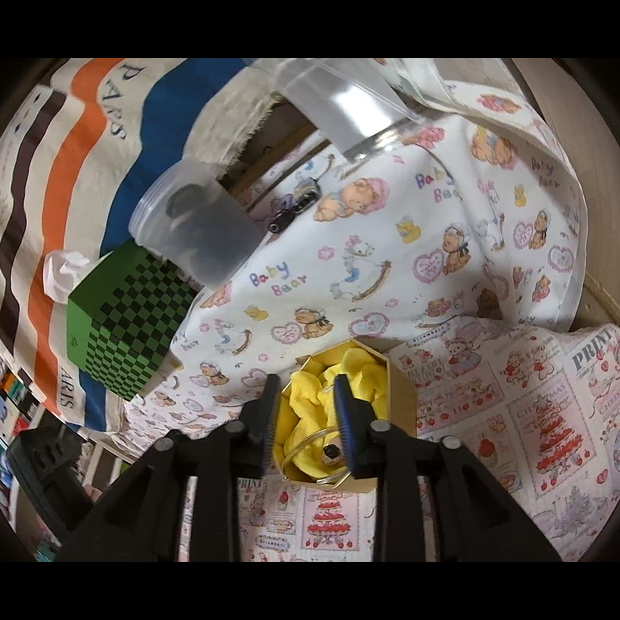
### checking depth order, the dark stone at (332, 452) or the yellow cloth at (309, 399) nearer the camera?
dark stone

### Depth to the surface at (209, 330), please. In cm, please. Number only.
20.7

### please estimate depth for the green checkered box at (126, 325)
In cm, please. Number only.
19.7

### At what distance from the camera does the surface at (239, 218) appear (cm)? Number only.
18.7

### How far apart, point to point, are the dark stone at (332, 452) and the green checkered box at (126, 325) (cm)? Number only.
23.3

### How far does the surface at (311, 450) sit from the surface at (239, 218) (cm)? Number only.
20.2

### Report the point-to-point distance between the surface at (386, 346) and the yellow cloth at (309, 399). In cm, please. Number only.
8.7

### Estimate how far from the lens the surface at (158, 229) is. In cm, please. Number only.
15.8

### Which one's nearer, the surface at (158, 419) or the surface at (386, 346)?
surface at (386, 346)

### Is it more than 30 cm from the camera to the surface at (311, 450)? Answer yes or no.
No.

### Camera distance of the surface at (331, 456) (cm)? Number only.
15.5

